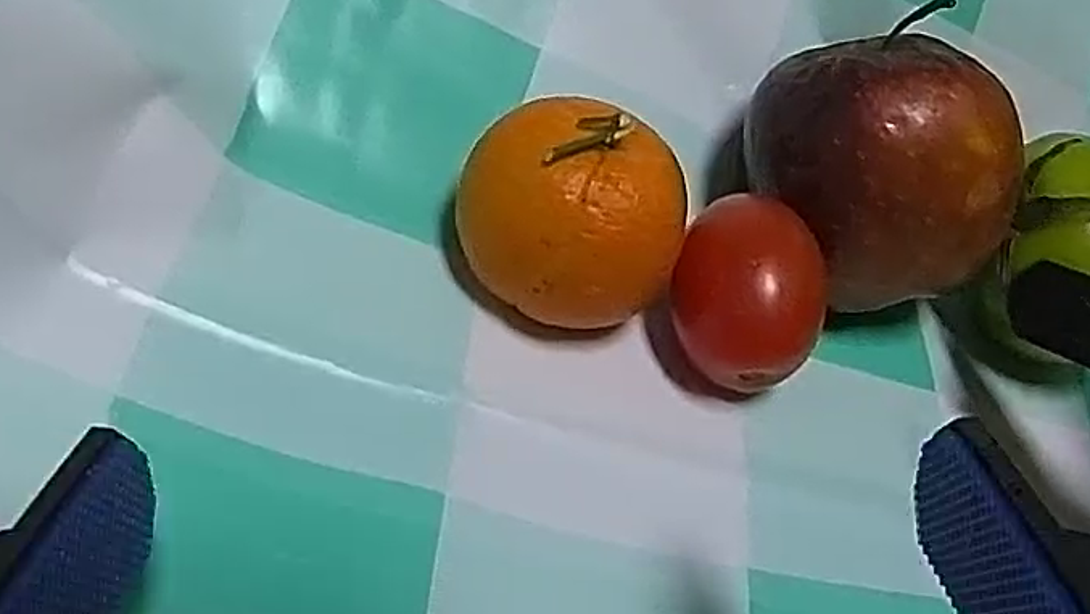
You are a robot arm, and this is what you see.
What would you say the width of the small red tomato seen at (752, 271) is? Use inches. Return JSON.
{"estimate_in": 1.2}
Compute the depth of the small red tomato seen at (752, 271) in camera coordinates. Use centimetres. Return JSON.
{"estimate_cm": 18.5}
